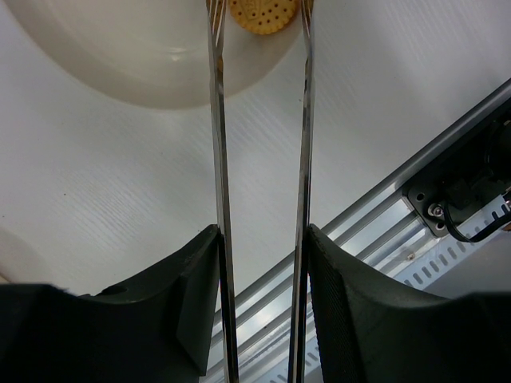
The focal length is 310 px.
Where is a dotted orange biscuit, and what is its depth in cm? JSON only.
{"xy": [261, 16], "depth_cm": 19.9}
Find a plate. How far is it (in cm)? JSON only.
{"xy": [139, 51], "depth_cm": 21.3}
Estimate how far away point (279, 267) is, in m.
0.298
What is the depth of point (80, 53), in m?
0.204
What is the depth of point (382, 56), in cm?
23.8
